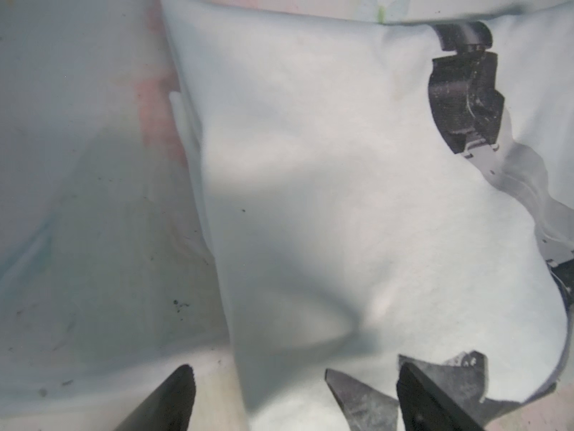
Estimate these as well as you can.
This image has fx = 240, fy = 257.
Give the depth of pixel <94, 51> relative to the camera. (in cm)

Its depth is about 12.6cm.

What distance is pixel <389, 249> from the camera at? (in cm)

It's 12.0cm away.

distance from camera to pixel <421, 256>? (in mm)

122mm or so.

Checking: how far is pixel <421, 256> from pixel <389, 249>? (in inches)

Around 0.7in, point to point.

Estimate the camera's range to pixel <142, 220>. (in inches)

I'd say 4.8in.

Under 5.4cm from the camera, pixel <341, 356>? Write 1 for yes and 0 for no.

0

